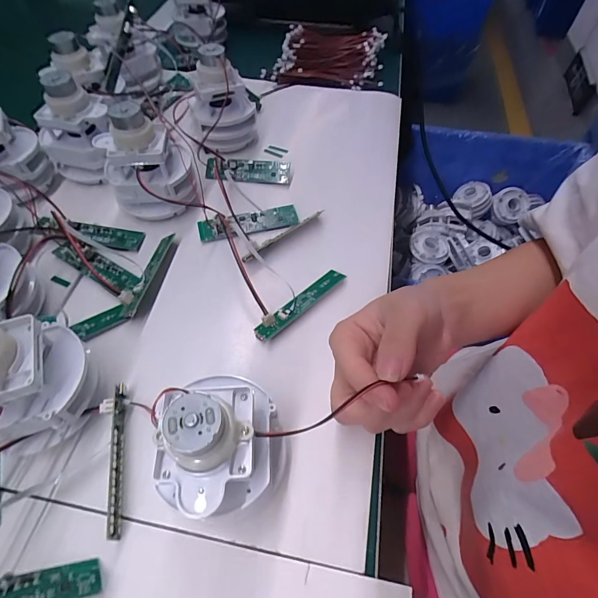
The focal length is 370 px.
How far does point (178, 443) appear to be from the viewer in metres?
0.145

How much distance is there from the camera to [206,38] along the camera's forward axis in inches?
19.46

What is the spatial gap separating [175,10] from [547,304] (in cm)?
57.3

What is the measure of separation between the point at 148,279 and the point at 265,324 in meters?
0.097

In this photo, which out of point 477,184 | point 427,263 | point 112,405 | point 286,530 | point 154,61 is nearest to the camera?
point 286,530

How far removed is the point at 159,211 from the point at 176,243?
0.034 m

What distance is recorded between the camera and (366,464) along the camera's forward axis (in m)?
0.221

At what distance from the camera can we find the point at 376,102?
46.0 centimetres

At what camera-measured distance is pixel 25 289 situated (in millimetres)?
259

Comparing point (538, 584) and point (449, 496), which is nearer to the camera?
point (538, 584)

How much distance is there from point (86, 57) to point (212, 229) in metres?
0.226

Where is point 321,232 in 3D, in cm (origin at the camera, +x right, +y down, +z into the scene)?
(2.1, -6.0, 33.4)

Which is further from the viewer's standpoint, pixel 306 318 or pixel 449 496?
pixel 449 496

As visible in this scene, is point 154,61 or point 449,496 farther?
point 154,61

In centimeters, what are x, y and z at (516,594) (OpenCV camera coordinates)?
(14.4, 19.6, 24.3)

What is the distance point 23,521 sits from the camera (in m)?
0.202

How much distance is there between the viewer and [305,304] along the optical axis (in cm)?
27.6

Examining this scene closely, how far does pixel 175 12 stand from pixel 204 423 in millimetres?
580

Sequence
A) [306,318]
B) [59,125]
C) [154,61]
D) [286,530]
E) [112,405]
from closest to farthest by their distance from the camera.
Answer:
[286,530], [112,405], [306,318], [59,125], [154,61]

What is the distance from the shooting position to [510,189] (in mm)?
772

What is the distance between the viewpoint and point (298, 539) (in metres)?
0.198

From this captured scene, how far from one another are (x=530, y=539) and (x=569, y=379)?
10.8 centimetres

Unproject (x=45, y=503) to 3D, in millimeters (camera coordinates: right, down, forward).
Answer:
(-143, 115, 207)
